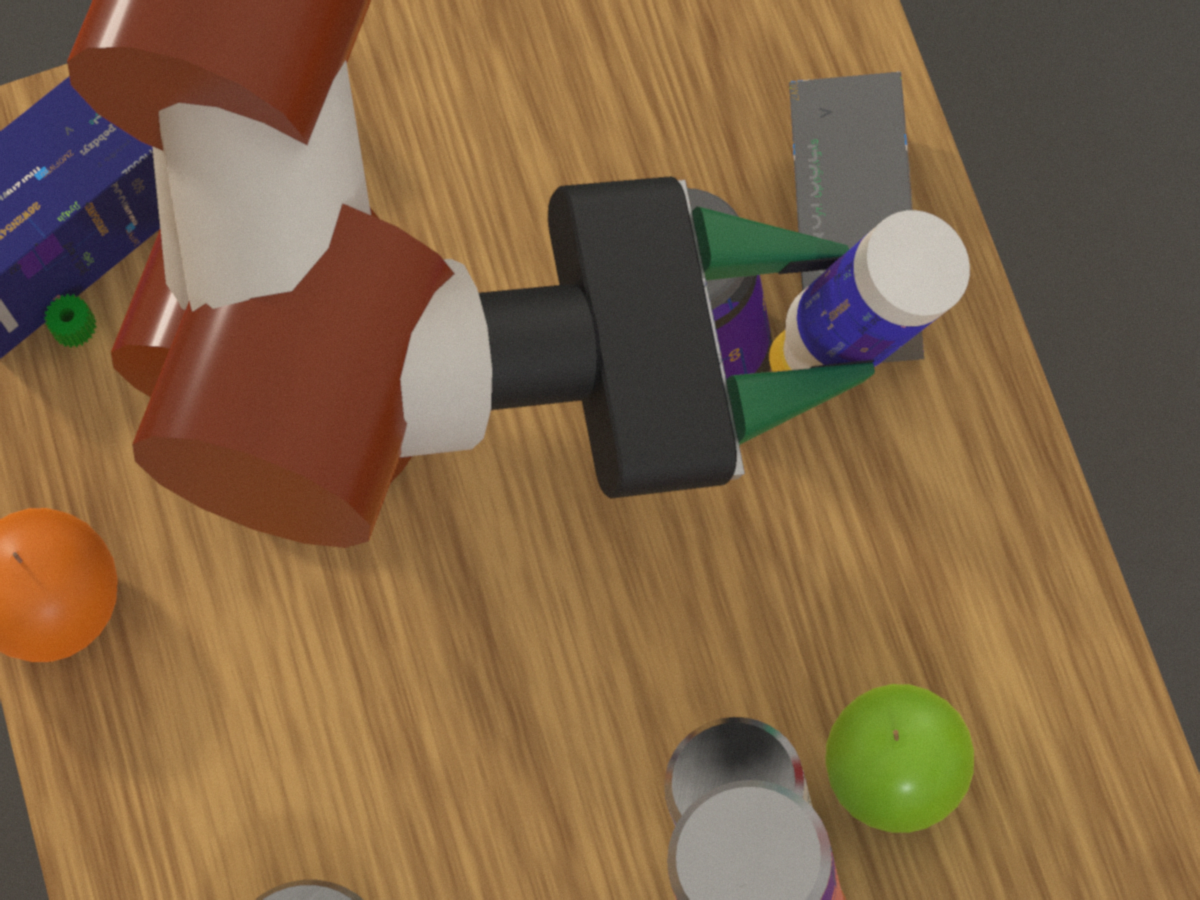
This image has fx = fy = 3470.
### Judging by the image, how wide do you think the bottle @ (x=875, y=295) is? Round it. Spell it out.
four centimetres

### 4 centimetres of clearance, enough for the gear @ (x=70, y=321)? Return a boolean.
true

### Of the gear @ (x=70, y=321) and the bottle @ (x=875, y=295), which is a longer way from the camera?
the gear

